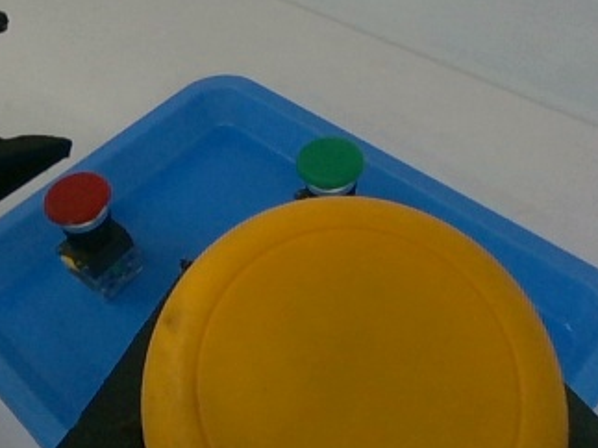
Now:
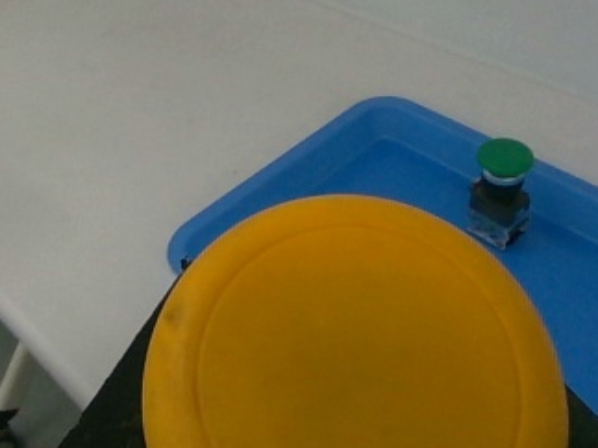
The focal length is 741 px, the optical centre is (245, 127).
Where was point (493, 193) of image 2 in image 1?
hidden
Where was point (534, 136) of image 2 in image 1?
[392, 120]
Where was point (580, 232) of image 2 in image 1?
hidden
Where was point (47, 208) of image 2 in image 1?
out of view
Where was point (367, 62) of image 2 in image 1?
[225, 26]
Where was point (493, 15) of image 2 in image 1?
out of view
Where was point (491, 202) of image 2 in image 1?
hidden
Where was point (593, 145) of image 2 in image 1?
[464, 126]
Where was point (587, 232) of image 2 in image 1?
hidden
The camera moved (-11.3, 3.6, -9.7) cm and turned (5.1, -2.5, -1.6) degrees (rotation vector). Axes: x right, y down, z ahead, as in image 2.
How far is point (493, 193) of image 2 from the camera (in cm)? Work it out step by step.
Same point in image 1: hidden, so can't triangulate
Estimated depth ≈ 51.0 cm
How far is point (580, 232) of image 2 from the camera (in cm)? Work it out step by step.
Same point in image 1: hidden, so can't triangulate
Estimated depth ≈ 53.3 cm
